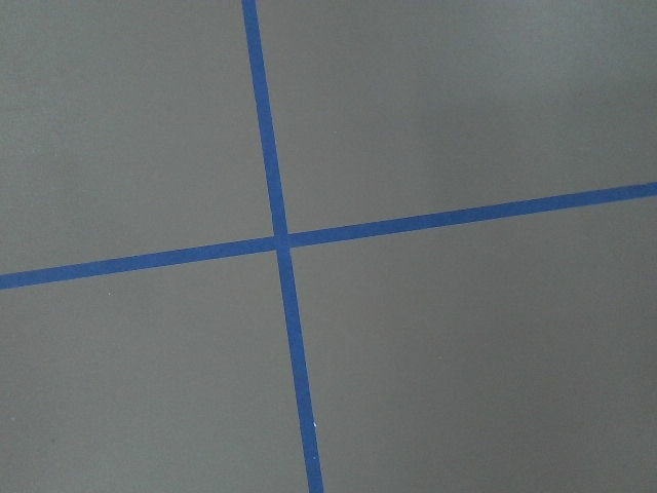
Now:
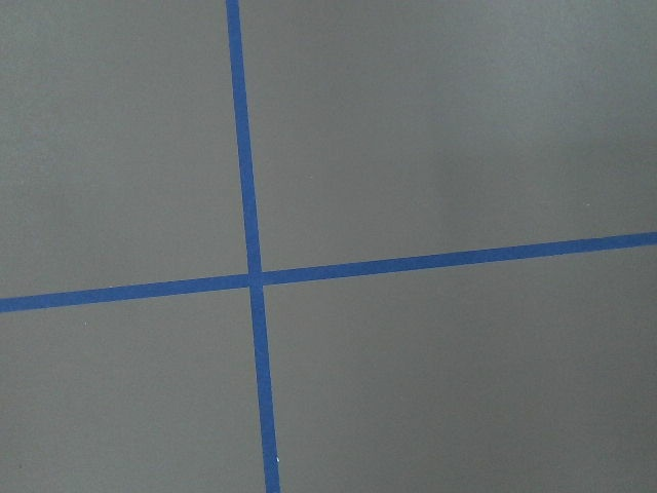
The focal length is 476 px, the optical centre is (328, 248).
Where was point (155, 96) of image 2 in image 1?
[167, 53]
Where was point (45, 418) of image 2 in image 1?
[75, 392]
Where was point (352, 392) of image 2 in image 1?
[387, 354]
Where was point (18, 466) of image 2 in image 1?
[51, 441]
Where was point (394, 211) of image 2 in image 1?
[423, 164]
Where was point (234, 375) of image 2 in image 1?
[265, 341]
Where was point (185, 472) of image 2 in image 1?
[220, 441]
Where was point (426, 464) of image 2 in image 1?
[466, 424]
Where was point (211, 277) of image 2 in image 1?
[236, 242]
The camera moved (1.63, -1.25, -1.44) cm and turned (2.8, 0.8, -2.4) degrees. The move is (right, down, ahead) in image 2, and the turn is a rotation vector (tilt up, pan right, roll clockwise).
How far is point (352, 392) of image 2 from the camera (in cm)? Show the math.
In image 1: (387, 354)
Lens distortion: small
With the camera's turn undone = (387, 354) rotated by (-2.8, -0.8, 2.4) degrees = (376, 381)
Shift in x = 376 − 352 = 24 px
Pixels from centre = 376 − 328 = 48 px
Depth = (focal length × move right − pixels from centre × move ahead) ÷ shift = (476 × 1.63 − 48 × (-1.44)) ÷ 24 = (775.88 − (-69.12)) ÷ 24 = 845 ÷ 24 = 35.2 cm
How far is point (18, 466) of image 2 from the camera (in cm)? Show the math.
In image 1: (51, 441)
Lens distortion: small
With the camera's turn undone = (51, 441) rotated by (-2.8, -0.8, 2.4) degrees = (27, 458)
Shift in x = 27 − 18 = 9 px, too small to triangulate
Depth by eye ≈ 33.3 cm
